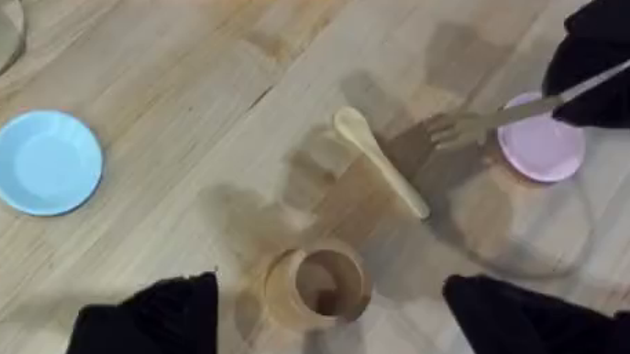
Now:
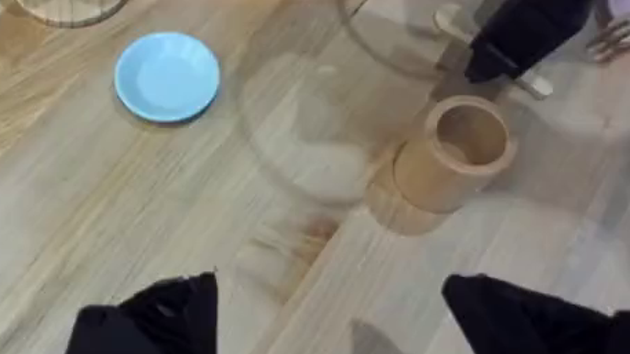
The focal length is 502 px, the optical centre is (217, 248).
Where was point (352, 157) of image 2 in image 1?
[228, 267]
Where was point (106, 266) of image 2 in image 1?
out of view
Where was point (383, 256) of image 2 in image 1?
out of view
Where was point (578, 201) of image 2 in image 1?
[432, 328]
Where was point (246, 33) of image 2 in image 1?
[139, 115]
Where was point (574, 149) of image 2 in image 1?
[439, 274]
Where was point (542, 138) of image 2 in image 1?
[412, 260]
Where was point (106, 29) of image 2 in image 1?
out of view
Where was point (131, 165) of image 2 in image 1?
out of view
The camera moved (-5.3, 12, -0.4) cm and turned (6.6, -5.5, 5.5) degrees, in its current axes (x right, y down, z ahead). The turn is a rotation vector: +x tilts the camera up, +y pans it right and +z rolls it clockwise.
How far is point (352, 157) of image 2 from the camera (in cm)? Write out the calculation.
In image 1: (228, 267)
Lens distortion: small
Without the rotation = (228, 267) rotated by (-6.6, 5.5, -5.5) degrees = (281, 322)
Disparity in y = 322 - 157 = 165 px
Pixels from centre = 322 - 248 = 74 px
Depth = (focal length * move down - pixels from centre * move ahead) / disparity = (502 * 12 - 74 * (-0.4)) / 165 = (6024 - (-29.6)) / 165 = 6053.6 / 165 = 36.7 cm
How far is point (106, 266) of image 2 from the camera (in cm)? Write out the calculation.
In image 1: out of view, so can't triangulate
Depth ~ 34.1 cm
